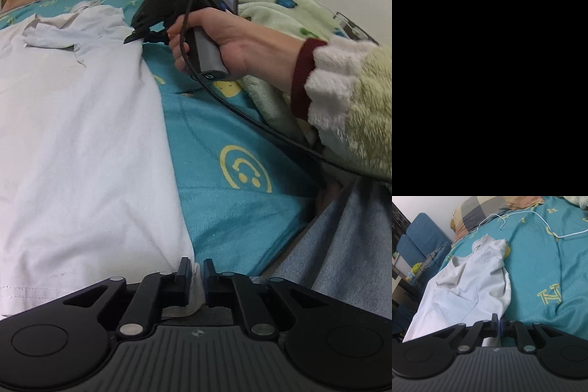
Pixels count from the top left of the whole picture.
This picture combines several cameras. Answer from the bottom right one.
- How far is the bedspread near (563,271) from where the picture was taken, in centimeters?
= 16.7
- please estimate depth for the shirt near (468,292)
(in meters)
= 0.239
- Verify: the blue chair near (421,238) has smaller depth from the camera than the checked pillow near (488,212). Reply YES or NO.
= NO
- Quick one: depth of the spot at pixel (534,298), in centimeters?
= 16.7
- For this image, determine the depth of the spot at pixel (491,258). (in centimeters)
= 23.8
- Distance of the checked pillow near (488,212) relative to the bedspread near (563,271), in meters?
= 0.668
